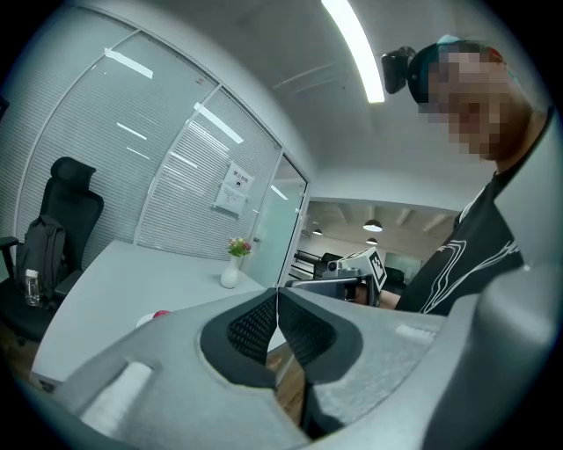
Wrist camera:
Give the depth of pixel (223, 112) relative to the camera. Answer in feet.
=> 3.4
Going by depth from the camera, is pixel (376, 235) the nearer one relative to pixel (366, 135)? Write 1 for yes and 0 for no.
=> 0
Tell me how far into the scene pixel (353, 239) sits, measured from the camera. Answer in feet.
=> 18.6
What's the distance to pixel (220, 211) from the camera position in feet?
=> 4.1
which of pixel (197, 257) and pixel (278, 228) does the camera see from farther away
=> pixel (278, 228)
